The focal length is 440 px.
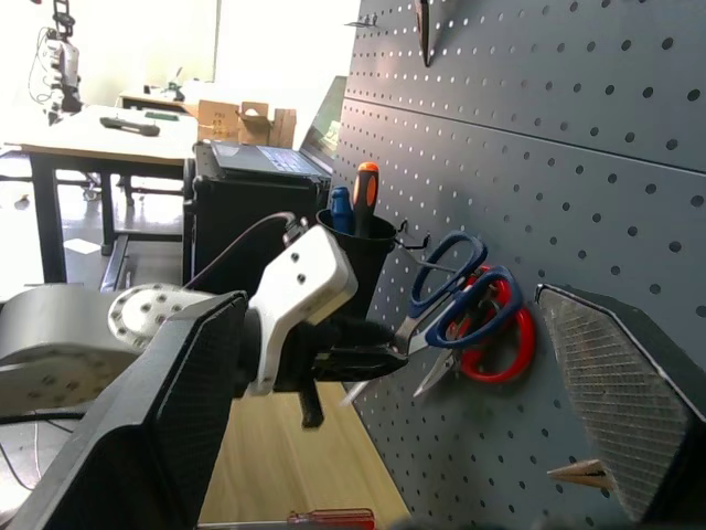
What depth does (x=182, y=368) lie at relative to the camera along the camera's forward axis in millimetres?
71

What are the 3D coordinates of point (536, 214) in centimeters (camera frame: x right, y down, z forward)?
(13.0, -3.4, 29.8)

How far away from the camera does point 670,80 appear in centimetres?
22.0

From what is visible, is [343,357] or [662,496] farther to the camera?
[343,357]

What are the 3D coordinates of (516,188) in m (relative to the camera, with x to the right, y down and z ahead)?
(0.124, -0.056, 0.317)

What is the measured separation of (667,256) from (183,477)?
24.6 cm

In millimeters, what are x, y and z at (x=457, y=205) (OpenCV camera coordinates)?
(96, -52, 383)

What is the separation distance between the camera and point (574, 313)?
0.092m

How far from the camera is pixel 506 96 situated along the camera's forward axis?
0.326m

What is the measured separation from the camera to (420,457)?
0.432 metres

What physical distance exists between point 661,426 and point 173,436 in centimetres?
7.5

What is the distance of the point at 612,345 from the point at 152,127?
144.4 centimetres

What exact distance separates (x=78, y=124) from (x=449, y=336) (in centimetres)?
134.0

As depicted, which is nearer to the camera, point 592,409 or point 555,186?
point 592,409

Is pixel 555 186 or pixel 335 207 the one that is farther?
pixel 335 207

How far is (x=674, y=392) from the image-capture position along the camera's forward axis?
64 millimetres

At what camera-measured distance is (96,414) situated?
6.3 centimetres

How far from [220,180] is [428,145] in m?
0.544

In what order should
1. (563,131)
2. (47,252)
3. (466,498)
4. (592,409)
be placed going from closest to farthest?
(592,409) < (563,131) < (466,498) < (47,252)

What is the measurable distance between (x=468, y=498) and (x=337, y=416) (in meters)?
0.225

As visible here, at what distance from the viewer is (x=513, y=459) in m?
0.315

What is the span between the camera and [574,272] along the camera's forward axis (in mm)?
271

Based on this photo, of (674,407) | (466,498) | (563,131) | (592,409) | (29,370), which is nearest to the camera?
(674,407)
